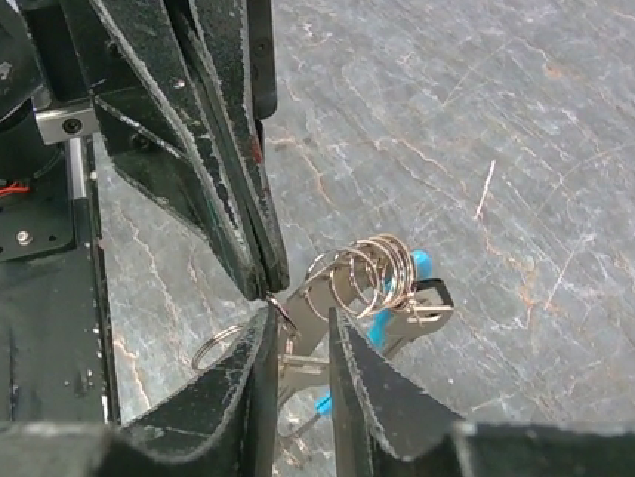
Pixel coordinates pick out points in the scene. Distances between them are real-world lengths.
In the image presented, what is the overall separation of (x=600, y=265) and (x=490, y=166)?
0.119 metres

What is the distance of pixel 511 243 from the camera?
451mm

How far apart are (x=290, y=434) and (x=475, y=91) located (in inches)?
14.15

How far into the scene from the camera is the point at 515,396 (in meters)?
0.384

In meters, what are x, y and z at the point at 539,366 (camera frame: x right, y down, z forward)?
(0.152, 0.088, 0.395)

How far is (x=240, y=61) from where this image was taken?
14.2 cm

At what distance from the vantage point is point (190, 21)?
142 millimetres

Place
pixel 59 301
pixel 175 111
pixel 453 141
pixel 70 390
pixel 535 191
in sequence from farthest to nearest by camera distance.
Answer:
pixel 453 141 > pixel 535 191 > pixel 59 301 > pixel 70 390 > pixel 175 111

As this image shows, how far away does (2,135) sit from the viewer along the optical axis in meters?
0.425

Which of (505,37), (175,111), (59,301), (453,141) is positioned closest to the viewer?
(175,111)

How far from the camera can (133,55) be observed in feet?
0.441

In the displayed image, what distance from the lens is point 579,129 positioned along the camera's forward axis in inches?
20.42

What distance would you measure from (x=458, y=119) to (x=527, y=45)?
13.4 centimetres

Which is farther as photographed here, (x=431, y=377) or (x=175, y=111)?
(x=431, y=377)

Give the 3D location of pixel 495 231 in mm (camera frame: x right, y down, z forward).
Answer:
(140, -5, 457)

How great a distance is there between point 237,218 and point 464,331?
0.305m

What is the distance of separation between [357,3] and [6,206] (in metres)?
0.403

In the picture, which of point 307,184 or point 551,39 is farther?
point 551,39

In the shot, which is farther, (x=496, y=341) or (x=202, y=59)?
(x=496, y=341)

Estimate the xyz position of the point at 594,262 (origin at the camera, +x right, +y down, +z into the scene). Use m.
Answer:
(0.211, 0.019, 0.441)

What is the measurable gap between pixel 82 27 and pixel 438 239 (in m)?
0.341

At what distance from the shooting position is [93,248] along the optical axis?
44.6 cm

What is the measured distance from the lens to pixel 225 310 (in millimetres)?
418
